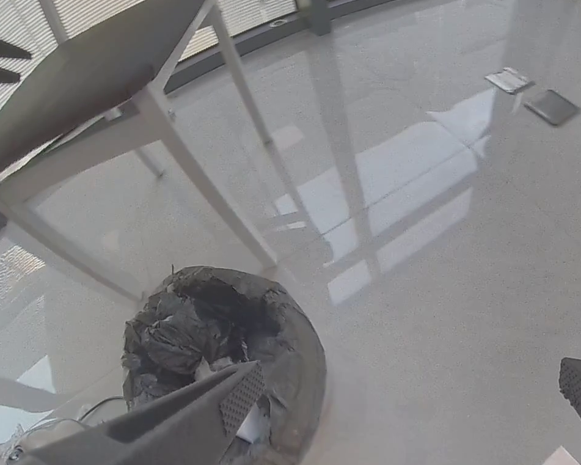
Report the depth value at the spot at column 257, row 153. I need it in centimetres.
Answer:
85.4 centimeters
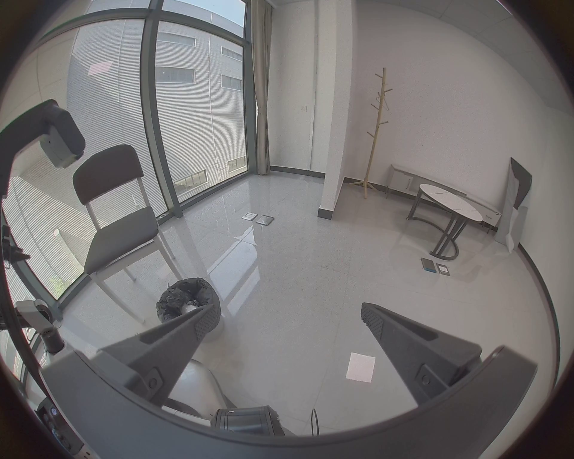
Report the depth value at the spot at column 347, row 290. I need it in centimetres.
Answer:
82.0 centimeters
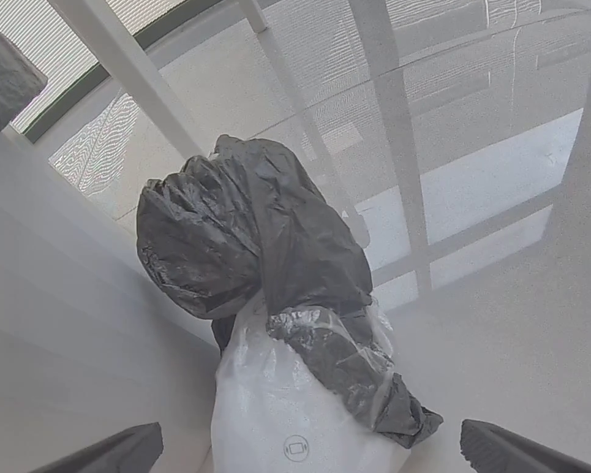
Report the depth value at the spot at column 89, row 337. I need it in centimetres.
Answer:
10.3 centimeters
